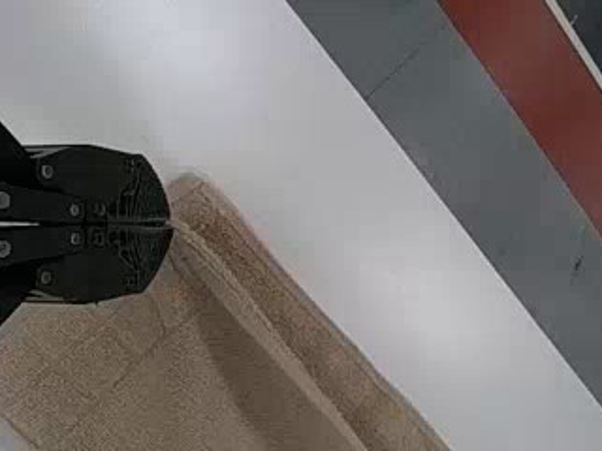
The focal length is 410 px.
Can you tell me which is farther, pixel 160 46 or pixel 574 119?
pixel 574 119

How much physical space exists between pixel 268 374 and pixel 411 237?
176 mm

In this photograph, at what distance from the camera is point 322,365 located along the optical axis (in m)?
0.303

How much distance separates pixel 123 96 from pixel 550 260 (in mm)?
1968

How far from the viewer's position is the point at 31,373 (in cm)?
21.1

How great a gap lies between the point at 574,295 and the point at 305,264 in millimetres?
1981

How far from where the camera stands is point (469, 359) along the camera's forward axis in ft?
1.222

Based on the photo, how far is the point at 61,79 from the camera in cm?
26.0

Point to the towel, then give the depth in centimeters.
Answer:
(237, 374), 27.1 centimeters

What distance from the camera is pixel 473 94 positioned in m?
1.772

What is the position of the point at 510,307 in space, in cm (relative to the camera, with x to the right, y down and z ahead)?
(21.4, 8.4, 41.1)

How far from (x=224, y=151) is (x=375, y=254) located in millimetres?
150

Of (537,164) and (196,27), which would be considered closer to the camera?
(196,27)

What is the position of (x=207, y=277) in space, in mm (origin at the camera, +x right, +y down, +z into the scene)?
(-63, 35, 277)

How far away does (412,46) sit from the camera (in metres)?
1.652

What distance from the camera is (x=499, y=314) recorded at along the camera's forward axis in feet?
1.319

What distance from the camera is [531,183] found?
184.2 cm

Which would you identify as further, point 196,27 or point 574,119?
point 574,119
